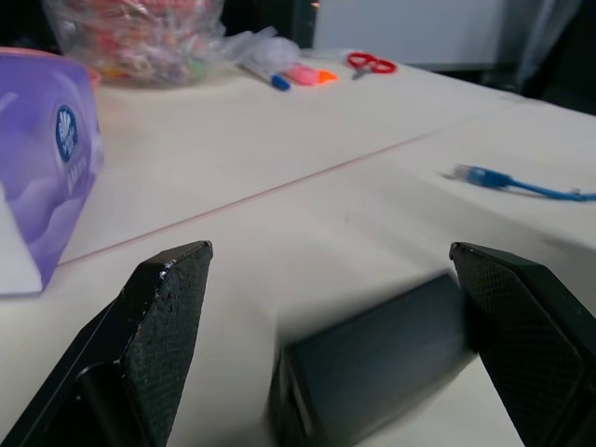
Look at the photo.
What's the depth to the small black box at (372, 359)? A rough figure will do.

3 inches

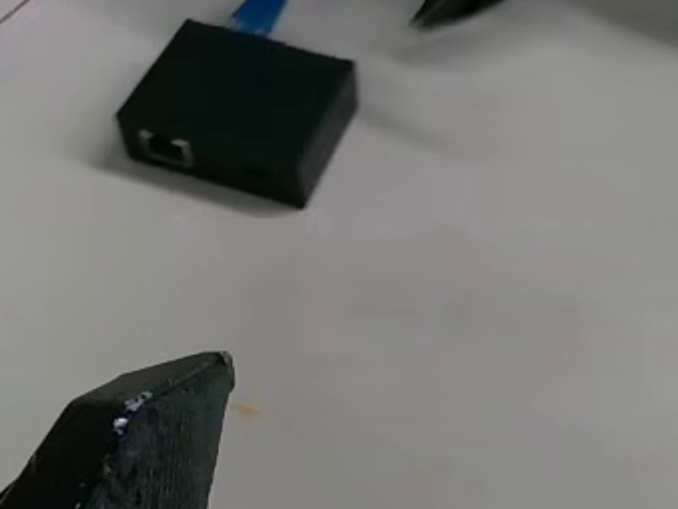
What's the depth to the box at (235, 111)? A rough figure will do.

9 inches

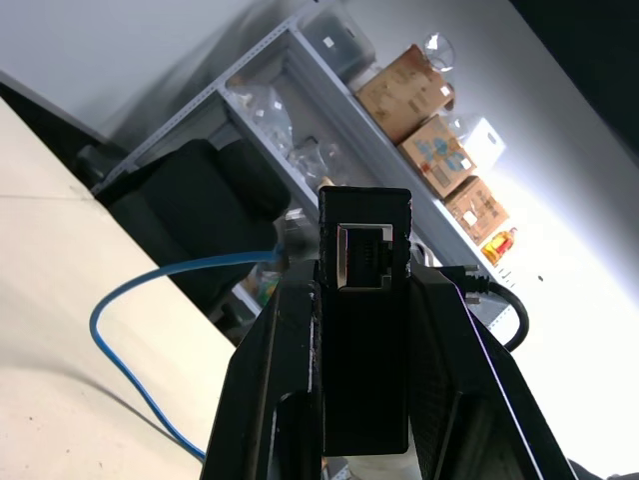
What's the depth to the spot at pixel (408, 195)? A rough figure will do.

4 inches

